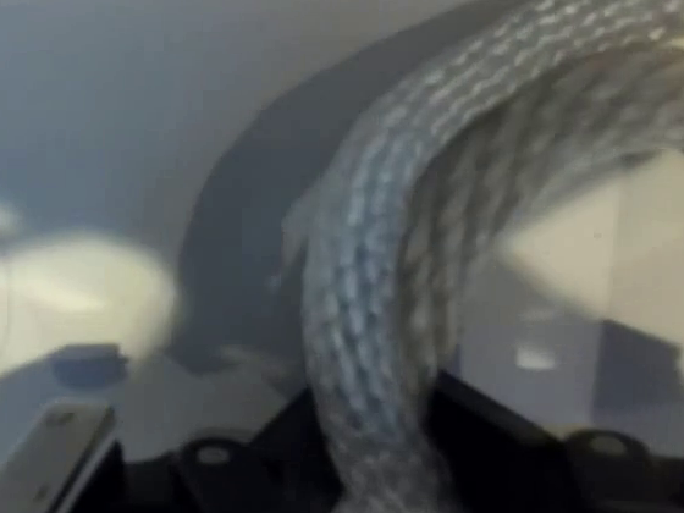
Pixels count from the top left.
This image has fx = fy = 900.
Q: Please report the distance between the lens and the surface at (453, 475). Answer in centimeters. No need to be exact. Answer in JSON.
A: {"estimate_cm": 14}
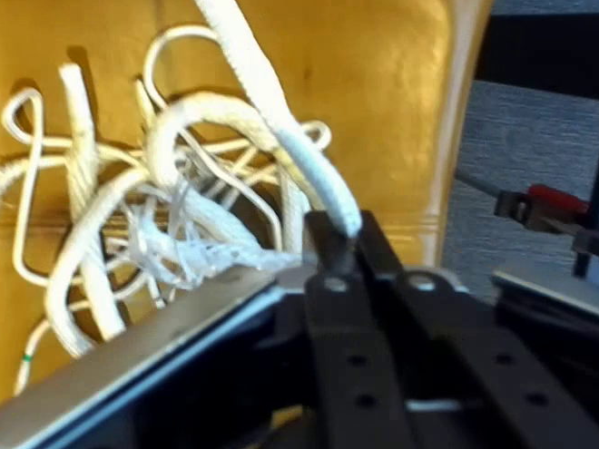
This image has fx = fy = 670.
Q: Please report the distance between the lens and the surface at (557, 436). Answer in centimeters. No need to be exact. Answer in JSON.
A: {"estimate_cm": 9}
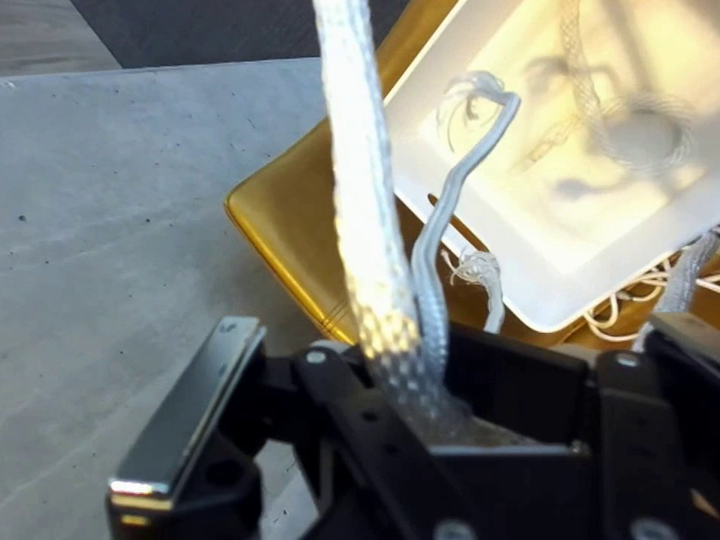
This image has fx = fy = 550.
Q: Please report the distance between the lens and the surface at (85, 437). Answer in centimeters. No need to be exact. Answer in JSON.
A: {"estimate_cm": 50}
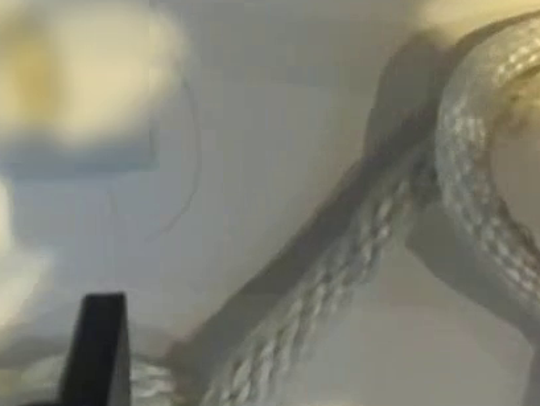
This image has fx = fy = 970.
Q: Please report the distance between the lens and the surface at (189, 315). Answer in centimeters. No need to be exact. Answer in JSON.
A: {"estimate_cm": 30}
